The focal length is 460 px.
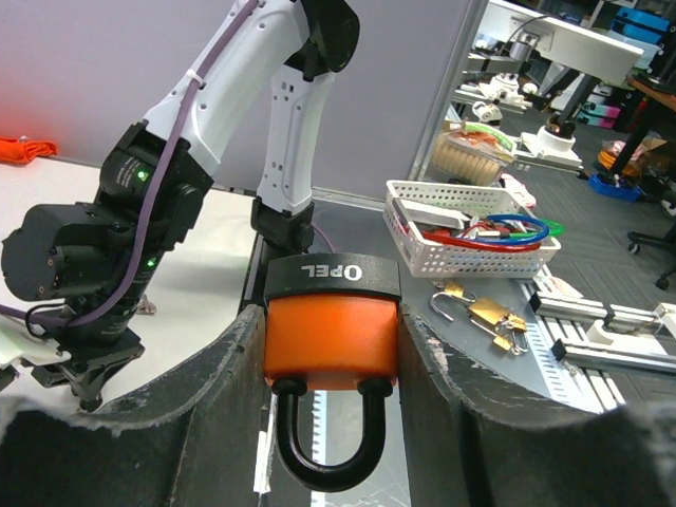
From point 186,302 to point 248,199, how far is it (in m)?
0.310

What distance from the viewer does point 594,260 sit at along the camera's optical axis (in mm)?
2742

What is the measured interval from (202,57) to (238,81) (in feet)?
0.122

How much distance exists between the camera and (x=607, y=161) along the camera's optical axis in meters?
3.861

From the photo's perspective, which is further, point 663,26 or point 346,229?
point 663,26

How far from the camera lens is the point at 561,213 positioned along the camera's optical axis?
3.176 m

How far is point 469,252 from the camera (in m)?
0.800

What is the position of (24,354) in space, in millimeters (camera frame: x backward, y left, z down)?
(-351, 243, 78)

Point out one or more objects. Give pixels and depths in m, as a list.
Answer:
- orange padlock (332, 344): 0.136 m

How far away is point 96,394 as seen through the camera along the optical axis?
485 millimetres

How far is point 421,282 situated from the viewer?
80.5 centimetres

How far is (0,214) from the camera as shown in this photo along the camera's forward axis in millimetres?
706

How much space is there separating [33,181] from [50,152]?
0.448 ft

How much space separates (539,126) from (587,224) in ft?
6.668

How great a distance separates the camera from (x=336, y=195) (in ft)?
3.247

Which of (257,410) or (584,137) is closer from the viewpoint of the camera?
(257,410)

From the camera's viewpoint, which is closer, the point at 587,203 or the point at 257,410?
the point at 257,410

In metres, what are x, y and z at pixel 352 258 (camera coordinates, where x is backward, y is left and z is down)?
(-0.151, -0.005, 0.002)
